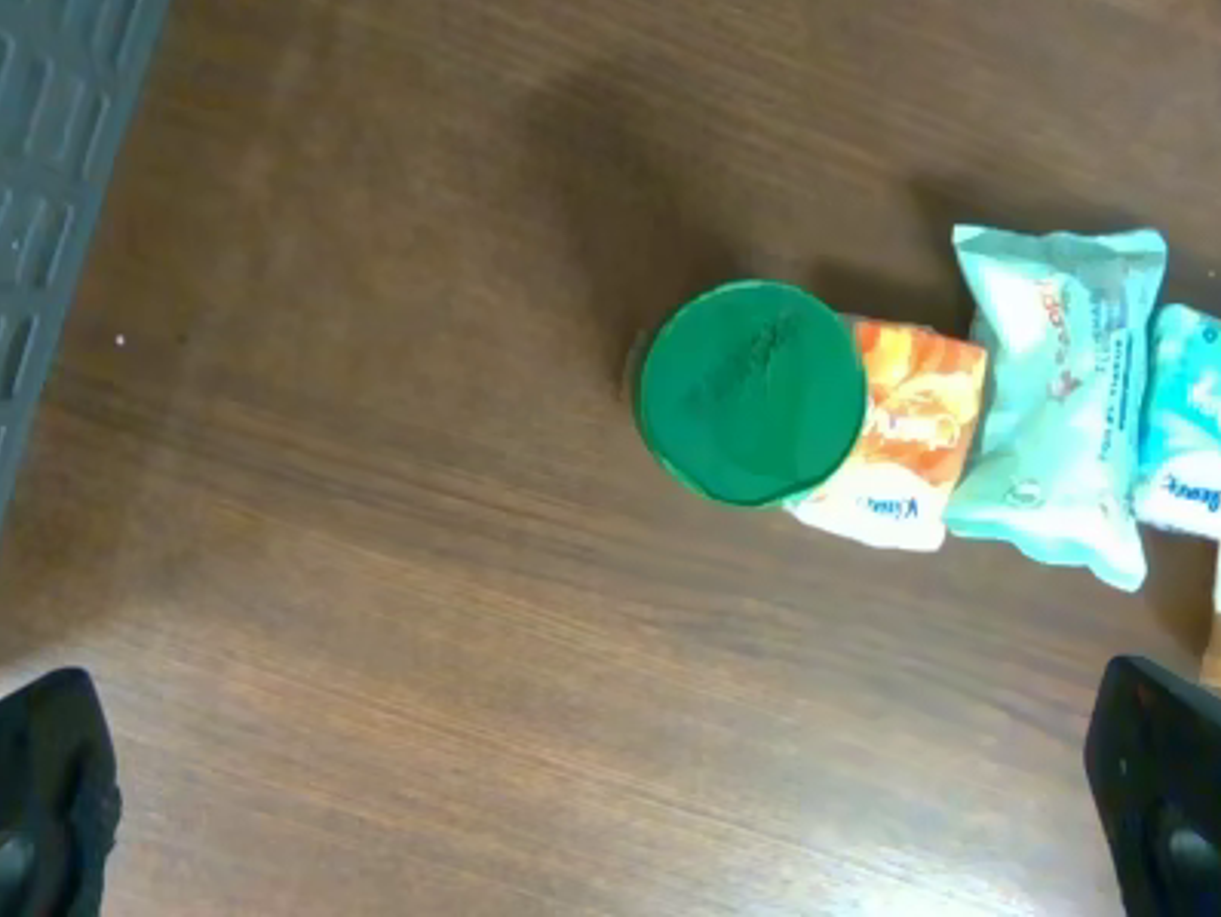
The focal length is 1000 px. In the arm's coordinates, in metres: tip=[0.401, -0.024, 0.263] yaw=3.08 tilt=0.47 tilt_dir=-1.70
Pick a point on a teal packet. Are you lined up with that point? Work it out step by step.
Teal packet: pixel (1066, 286)
Where the gripper would land: (577, 468)
Gap right in the image ≈ 0.165 m
Gap up in the image ≈ 0.067 m
Image right, in the arm's axes = (cos(yaw), sin(yaw)) = (cos(3.08), sin(3.08)) = (-0.998, 0.062)
Image up, in the arm's axes = (-sin(yaw), cos(yaw)) = (-0.062, -0.998)
Move = gap right × image right + gap up × image up = 0.165 × (-0.998, 0.062) + 0.067 × (-0.062, -0.998) = (-0.169, -0.057) m
New position = tip + move = (0.401, -0.024) + (-0.169, -0.057) = (0.232, -0.081) m
Length of the move = √((-0.169)² + (-0.057)²) = 0.178 m
Lined up (within 0.02 m)? 0.178 ≥ 0.02, so no
